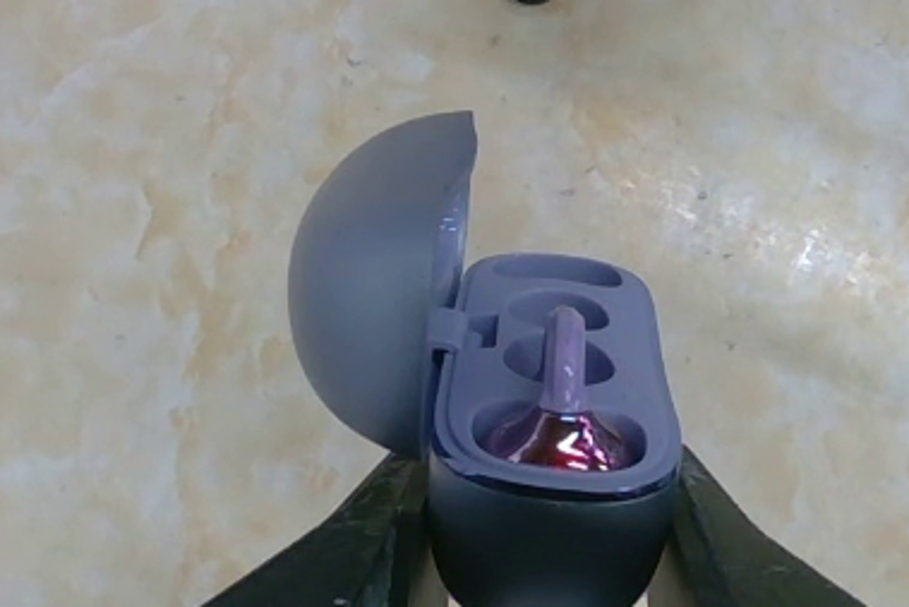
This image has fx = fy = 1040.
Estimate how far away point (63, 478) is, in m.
0.335
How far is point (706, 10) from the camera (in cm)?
37.0
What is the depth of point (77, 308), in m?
0.346
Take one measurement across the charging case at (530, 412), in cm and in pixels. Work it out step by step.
Real size: about 6.2 cm
Endpoints: (353, 151), (646, 584)
Apparent size = sqrt((646 - 353)^2 + (584 - 151)^2) = 523 px
